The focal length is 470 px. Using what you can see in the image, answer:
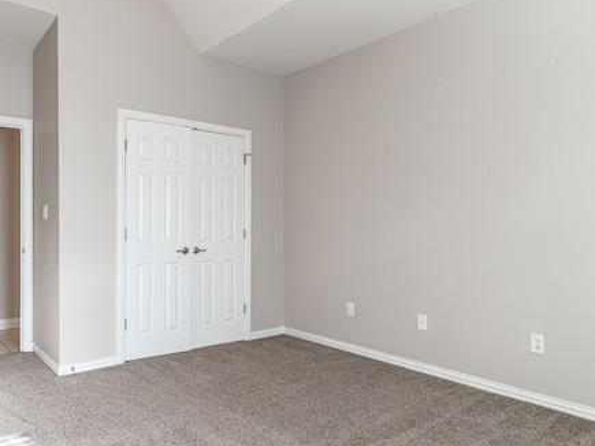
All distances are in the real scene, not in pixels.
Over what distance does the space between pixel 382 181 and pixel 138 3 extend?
2.49 metres

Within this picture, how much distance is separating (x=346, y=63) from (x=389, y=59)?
461mm

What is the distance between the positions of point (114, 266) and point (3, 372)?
1.13 metres

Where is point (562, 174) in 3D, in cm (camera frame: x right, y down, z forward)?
(158, -29, 295)

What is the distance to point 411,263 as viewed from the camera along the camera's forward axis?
3729 mm

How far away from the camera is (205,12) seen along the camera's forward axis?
3.85 meters

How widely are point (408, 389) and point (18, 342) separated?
3601 millimetres

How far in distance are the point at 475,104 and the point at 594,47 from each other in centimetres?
72

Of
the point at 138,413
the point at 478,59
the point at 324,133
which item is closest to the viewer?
the point at 138,413

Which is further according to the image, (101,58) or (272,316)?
(272,316)

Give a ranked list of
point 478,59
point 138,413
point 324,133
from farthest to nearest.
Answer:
point 324,133
point 478,59
point 138,413

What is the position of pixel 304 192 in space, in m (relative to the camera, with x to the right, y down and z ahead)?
(0.06, -0.30, 4.65)

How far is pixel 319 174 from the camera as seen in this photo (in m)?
4.50

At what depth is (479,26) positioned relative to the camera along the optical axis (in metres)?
3.34

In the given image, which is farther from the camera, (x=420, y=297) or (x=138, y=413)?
(x=420, y=297)

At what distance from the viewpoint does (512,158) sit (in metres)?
3.18

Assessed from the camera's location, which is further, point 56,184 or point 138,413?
point 56,184

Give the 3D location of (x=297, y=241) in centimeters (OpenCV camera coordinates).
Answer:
(-1, 19, 473)

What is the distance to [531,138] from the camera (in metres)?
3.09

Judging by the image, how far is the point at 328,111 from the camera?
4.40 metres

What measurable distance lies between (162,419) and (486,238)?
94.2 inches

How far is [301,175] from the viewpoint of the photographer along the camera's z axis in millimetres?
4679

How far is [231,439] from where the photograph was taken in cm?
236
